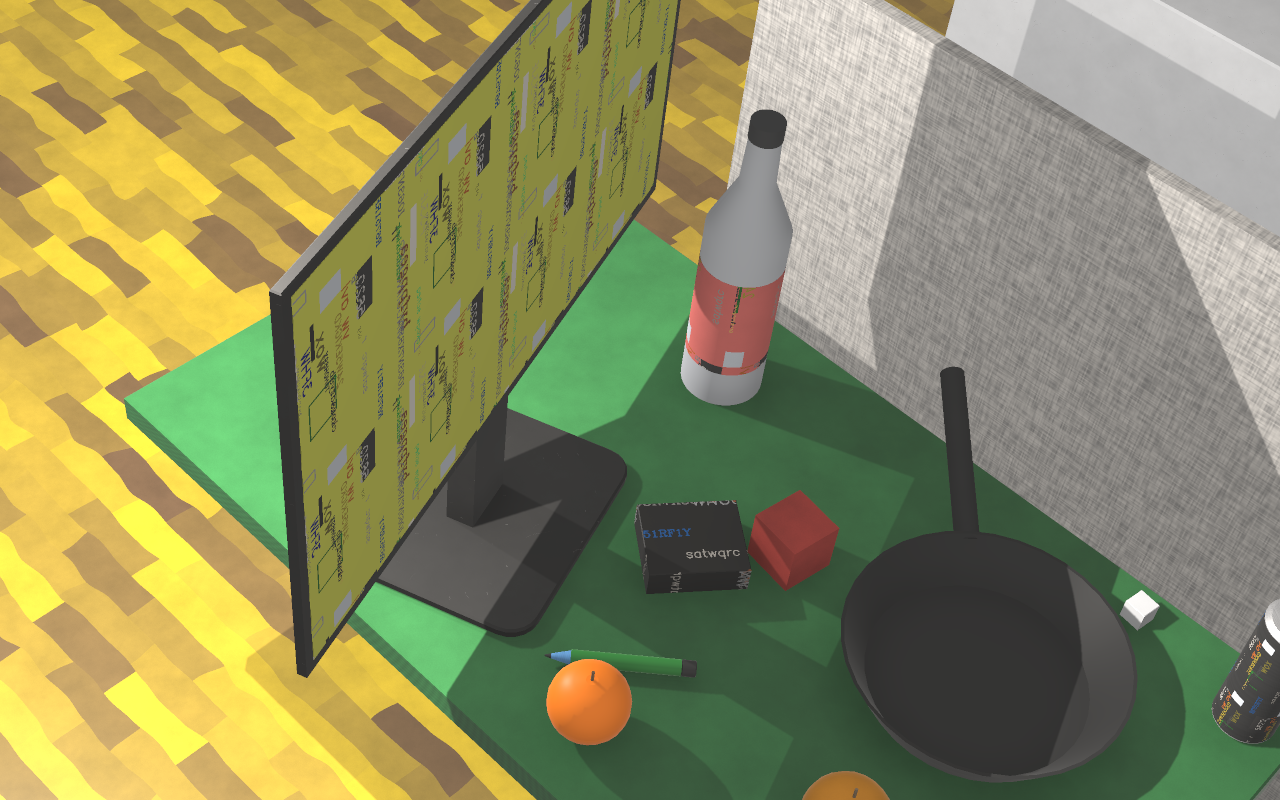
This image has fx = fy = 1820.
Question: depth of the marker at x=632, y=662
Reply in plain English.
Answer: The camera is 1.45 m from the marker at x=632, y=662.

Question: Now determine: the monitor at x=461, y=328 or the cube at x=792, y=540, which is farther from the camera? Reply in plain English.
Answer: I think the cube.

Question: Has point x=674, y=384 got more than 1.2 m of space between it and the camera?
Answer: yep

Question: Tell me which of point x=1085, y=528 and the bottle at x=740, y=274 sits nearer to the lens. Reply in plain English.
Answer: The bottle at x=740, y=274, I think.

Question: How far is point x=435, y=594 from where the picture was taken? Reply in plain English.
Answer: About 1.48 m from the camera.

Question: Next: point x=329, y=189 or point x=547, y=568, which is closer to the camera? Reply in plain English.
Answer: Point x=547, y=568, by the look of it.

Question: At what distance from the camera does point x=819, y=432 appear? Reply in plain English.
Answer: Somewhere near 1.66 m.

